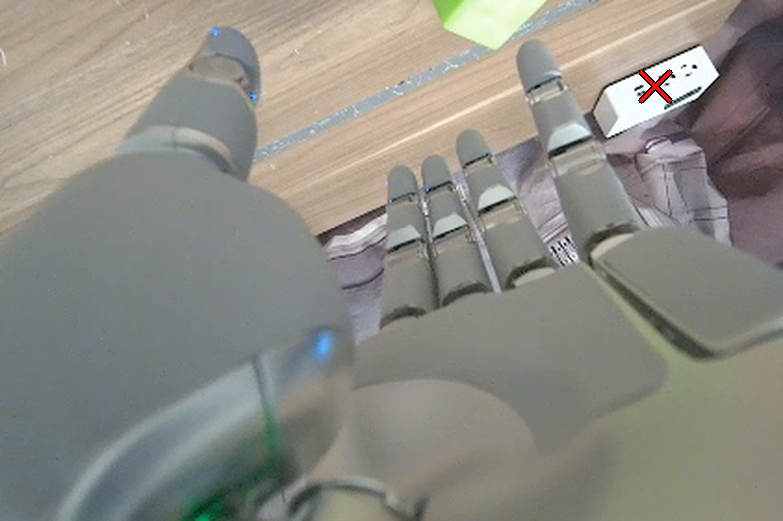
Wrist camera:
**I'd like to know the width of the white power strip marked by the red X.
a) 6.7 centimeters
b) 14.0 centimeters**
a)

